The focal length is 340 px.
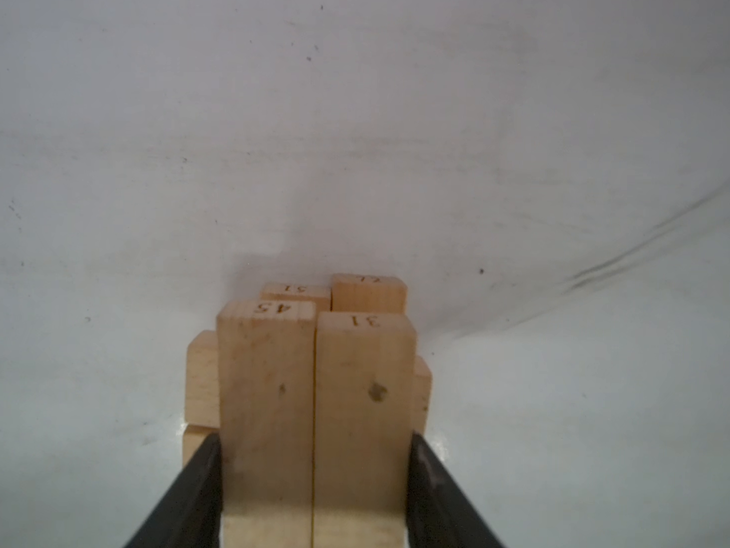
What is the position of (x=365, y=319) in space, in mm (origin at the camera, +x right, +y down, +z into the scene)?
(-1, 11, 88)

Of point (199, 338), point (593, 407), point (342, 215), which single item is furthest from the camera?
point (593, 407)

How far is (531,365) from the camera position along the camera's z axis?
0.140 m

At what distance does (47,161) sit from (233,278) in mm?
79

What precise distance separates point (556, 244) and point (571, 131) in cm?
3.6

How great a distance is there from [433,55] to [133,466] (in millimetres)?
190

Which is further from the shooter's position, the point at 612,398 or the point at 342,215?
the point at 612,398

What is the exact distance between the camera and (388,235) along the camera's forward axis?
0.125 meters

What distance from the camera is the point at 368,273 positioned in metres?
0.126

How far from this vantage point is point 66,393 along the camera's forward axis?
122 mm

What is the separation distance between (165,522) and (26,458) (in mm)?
130

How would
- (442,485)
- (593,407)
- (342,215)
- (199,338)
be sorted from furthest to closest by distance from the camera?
(593,407) > (342,215) > (199,338) > (442,485)

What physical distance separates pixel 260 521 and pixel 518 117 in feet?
0.466

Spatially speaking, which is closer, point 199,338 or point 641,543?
point 199,338

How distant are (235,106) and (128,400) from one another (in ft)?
0.384

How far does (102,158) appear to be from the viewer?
0.353 ft

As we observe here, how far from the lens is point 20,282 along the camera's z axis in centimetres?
11.2

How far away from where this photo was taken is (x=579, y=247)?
0.133 metres

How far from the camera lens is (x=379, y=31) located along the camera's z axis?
0.367 feet

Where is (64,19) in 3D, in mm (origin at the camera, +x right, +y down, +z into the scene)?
(-104, -83, 98)

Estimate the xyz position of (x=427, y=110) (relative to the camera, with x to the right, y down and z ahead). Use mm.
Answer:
(20, -53, 118)

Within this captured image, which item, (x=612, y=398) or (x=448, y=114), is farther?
(x=612, y=398)

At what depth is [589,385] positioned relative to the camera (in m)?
0.143
